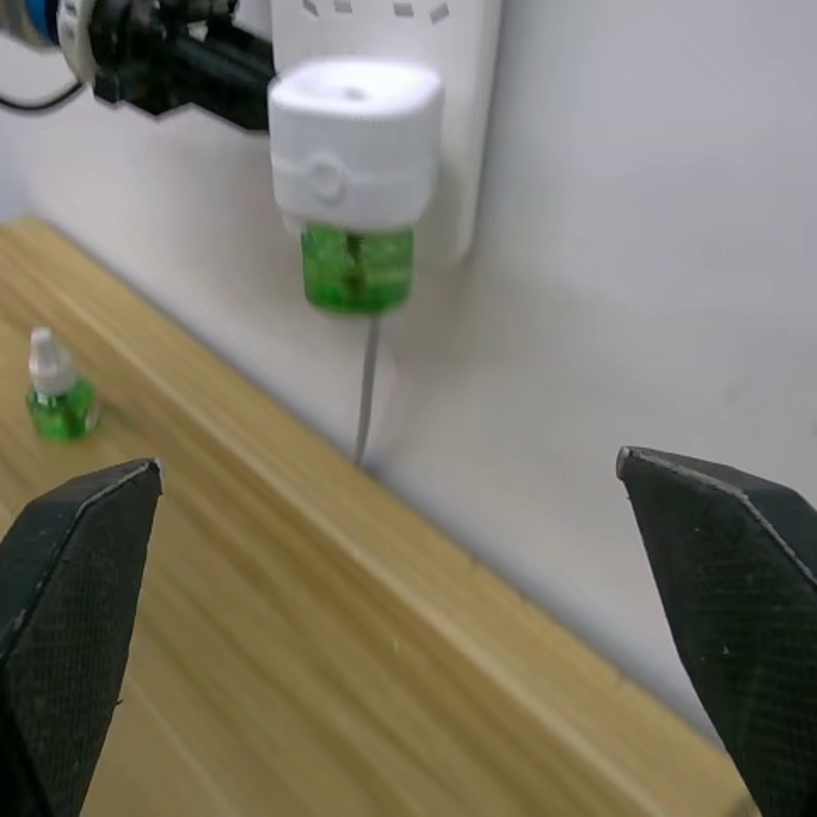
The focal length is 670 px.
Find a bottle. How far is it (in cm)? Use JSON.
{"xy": [62, 404], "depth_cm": 49.0}
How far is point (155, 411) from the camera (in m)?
0.519
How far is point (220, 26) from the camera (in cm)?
28.5
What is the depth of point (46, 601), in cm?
6.5
